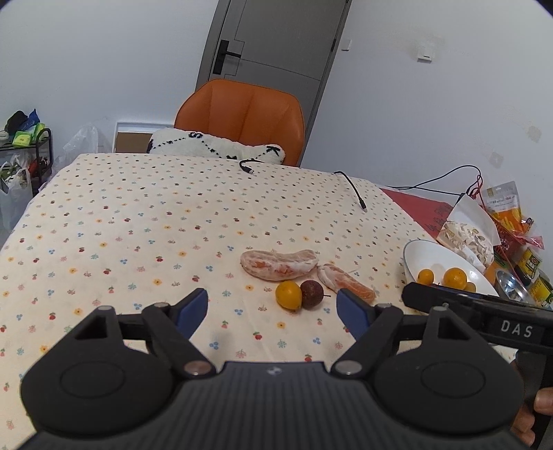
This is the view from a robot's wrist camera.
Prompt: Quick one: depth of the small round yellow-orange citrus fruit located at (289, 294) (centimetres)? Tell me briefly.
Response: Estimated at 22.5 centimetres.

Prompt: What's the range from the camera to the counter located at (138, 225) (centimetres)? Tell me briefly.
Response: The counter located at (138, 225) sits about 27.3 centimetres away.

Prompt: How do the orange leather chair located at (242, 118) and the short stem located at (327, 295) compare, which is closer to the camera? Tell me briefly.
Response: Looks like the short stem.

